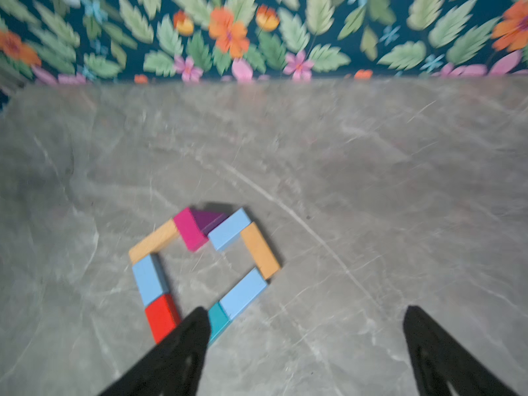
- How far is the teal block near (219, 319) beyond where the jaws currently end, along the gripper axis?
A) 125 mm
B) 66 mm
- A) 125 mm
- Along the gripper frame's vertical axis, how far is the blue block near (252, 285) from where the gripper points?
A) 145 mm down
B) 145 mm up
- A) 145 mm down
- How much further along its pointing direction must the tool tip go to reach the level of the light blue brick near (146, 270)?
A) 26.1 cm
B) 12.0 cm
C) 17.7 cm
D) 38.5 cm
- C) 17.7 cm
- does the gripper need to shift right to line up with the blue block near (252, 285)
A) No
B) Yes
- A) No
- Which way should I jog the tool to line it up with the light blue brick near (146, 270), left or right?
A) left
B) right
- A) left
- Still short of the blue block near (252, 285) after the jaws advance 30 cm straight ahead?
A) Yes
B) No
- B) No
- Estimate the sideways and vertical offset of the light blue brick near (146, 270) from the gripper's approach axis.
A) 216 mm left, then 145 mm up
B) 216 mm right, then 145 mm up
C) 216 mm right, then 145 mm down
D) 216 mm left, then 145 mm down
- D) 216 mm left, then 145 mm down
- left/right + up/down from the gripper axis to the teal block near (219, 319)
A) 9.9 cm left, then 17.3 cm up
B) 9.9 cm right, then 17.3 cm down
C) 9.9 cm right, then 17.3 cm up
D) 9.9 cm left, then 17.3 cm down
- D) 9.9 cm left, then 17.3 cm down
